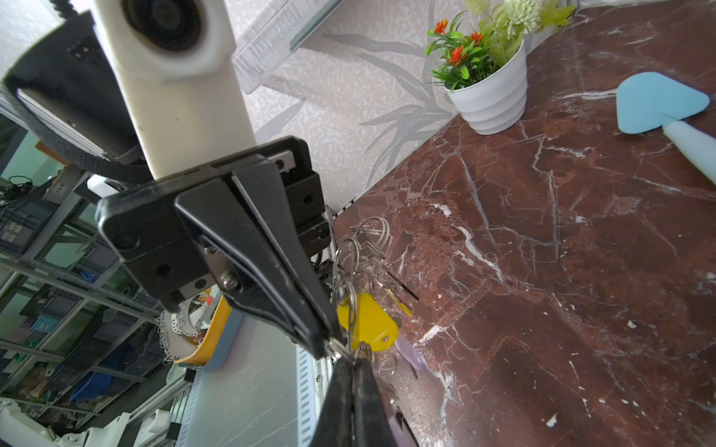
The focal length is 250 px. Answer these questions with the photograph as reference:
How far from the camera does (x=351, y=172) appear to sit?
2.392 ft

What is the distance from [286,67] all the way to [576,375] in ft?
2.202

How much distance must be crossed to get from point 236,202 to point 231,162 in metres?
0.029

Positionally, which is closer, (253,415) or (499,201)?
(499,201)

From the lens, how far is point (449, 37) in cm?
41.9

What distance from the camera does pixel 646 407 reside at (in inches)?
8.16

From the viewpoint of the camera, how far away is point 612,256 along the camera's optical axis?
0.275 meters

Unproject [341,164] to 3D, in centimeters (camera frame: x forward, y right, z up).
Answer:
(71.1, -2.0, 16.0)

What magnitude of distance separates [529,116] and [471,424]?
0.473 m

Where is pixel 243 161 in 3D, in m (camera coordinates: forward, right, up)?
(0.124, -0.052, 0.029)

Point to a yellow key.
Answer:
[368, 321]

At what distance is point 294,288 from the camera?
8.6 cm

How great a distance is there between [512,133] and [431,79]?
0.267 m

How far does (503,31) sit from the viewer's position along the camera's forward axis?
1.320 feet

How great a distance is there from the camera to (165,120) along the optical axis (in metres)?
0.101

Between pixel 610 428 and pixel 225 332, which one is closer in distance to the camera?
pixel 610 428

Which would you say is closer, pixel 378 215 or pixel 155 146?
pixel 155 146

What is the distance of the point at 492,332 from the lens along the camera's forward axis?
1.004ft
